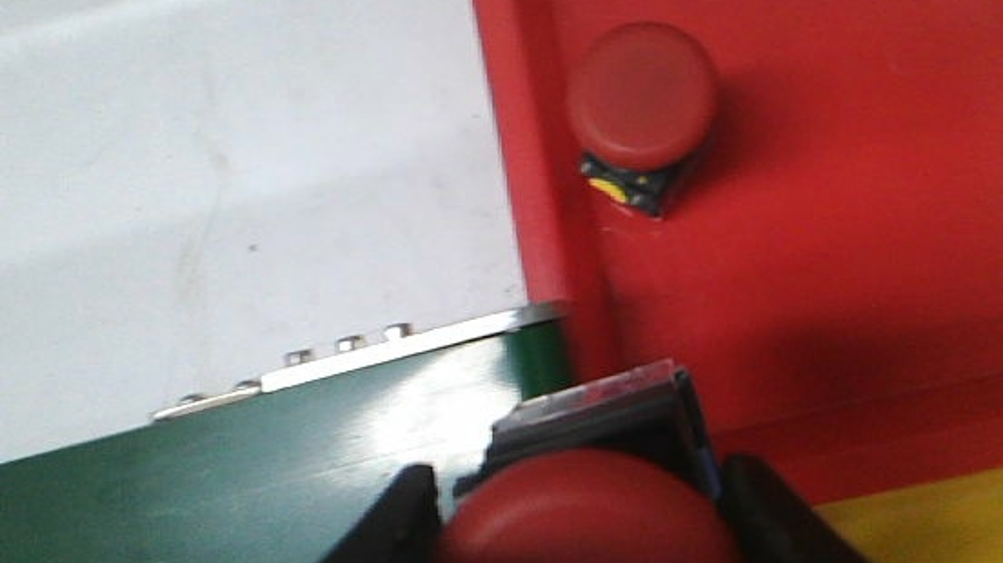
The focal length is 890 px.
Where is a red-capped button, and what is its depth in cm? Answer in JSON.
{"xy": [644, 88], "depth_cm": 22.7}
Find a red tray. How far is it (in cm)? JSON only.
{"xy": [902, 275], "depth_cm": 28.8}
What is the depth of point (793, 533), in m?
0.091
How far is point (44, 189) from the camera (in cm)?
32.3
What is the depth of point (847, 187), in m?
0.294
